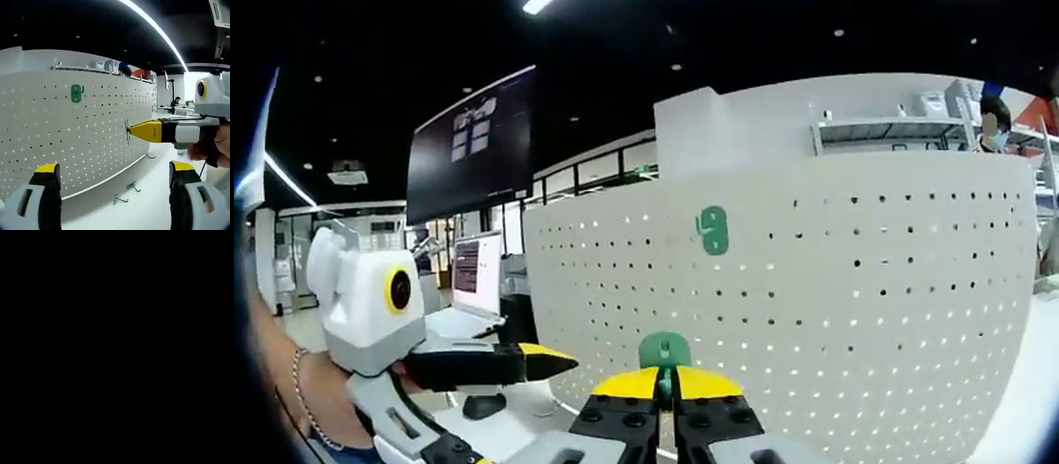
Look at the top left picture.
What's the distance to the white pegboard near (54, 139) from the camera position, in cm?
20.2 centimeters
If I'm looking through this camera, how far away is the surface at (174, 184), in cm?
6.5 centimeters
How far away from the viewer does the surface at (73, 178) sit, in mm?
238 millimeters
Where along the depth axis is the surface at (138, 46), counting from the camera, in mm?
2769 millimeters
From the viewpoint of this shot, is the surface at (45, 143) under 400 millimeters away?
yes
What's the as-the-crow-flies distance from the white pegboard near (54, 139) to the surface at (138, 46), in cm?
359.9 centimeters
